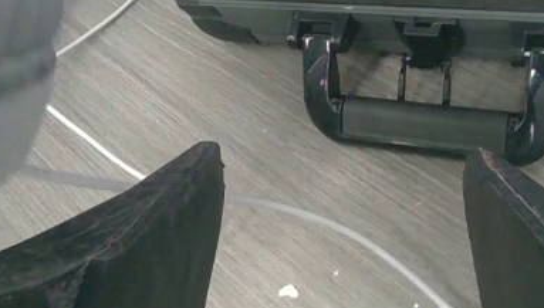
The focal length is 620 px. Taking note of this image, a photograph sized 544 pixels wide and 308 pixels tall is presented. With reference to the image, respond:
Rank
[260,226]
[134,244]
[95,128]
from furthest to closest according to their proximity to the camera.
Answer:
1. [95,128]
2. [260,226]
3. [134,244]

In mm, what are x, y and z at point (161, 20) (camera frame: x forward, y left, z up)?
(449, 79, 97)

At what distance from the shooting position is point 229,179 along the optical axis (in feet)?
1.219

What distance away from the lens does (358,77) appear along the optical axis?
14.08 inches

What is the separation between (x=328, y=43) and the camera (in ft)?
1.061

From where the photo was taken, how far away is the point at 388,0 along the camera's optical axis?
308 mm

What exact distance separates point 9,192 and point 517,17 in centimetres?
34.9

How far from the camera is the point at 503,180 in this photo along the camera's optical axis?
4.42 inches

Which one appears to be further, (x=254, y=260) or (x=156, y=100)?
(x=156, y=100)

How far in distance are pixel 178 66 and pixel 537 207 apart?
351mm

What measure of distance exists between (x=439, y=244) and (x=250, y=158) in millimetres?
124

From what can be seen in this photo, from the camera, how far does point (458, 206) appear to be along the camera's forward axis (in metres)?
0.306

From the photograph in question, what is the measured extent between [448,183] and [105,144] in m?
0.230

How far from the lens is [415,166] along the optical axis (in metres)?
0.323

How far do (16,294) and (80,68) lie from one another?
0.422 meters

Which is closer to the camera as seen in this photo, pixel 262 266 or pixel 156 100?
pixel 262 266

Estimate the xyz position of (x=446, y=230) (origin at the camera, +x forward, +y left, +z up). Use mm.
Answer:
(304, -88, -38)

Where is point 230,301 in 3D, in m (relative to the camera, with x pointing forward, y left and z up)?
(0.342, 0.020, -0.078)

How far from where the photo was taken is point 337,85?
1.101 feet

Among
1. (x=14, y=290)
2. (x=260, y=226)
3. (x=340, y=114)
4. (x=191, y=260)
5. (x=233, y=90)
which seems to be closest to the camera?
(x=14, y=290)

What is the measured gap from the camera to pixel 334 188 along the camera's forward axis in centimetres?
34.0

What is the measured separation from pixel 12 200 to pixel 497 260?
1.281 feet

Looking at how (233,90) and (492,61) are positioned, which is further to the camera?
(233,90)
